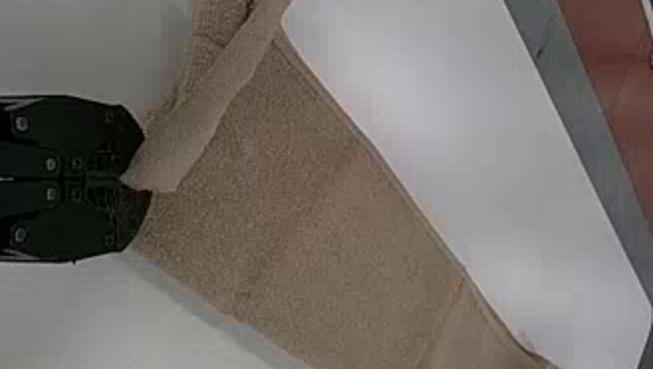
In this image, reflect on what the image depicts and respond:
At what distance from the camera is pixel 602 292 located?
682 millimetres

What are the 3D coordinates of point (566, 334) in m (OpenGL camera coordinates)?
(0.333, -0.209, -0.622)

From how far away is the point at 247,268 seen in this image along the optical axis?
0.995ft

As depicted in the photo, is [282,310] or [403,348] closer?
[282,310]

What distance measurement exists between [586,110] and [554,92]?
0.375m

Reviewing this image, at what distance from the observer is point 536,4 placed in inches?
79.63

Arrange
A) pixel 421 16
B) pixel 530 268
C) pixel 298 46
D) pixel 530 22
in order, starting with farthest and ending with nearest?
pixel 530 22 → pixel 530 268 → pixel 421 16 → pixel 298 46

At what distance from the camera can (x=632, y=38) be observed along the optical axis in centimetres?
273.9

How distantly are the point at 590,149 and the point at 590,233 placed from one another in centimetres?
220.1

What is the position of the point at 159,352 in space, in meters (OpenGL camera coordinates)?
(-0.112, -0.112, -0.280)

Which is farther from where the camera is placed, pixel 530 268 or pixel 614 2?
pixel 614 2

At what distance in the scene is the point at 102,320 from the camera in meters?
0.254

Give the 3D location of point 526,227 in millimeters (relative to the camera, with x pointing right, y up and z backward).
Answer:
(236, -50, -527)

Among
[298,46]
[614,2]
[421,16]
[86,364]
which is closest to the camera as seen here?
[86,364]

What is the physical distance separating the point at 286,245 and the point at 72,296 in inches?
5.62

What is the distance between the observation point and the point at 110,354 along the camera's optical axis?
0.260m

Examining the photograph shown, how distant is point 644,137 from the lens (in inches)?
118.55

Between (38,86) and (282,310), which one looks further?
(282,310)

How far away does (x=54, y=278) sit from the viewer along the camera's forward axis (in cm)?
23.5

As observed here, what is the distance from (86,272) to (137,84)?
11.6 cm

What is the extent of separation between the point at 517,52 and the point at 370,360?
0.353 metres

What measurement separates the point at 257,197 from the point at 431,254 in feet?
0.632

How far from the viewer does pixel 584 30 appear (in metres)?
2.339
